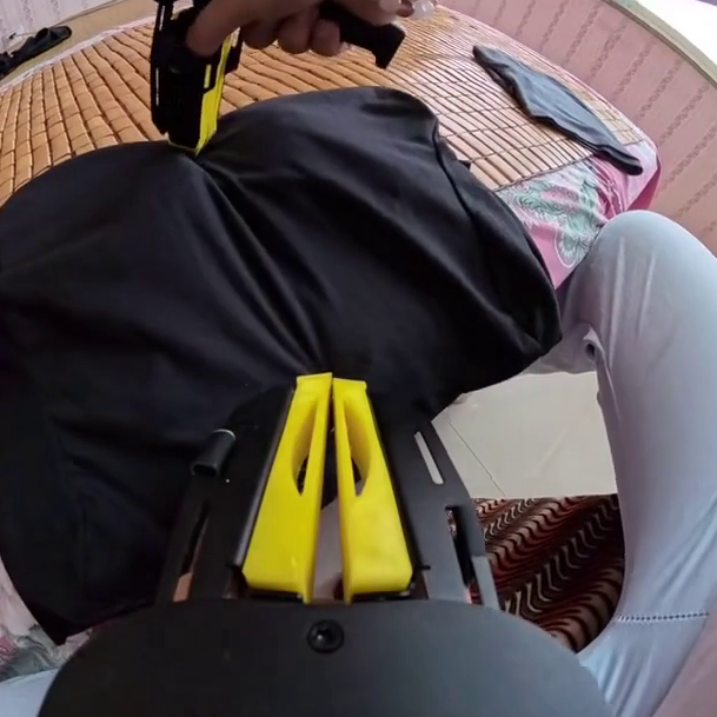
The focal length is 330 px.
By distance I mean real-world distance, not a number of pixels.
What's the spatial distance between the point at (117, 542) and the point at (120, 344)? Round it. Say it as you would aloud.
Twelve centimetres.

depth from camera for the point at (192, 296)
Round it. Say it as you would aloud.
Nineteen centimetres.

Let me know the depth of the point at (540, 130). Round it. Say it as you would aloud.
Forty-four centimetres.

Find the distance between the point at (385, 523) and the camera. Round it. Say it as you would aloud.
Seven centimetres.

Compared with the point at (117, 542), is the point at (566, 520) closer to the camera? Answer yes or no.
No.

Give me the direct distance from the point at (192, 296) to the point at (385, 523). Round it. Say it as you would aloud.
Eighteen centimetres.

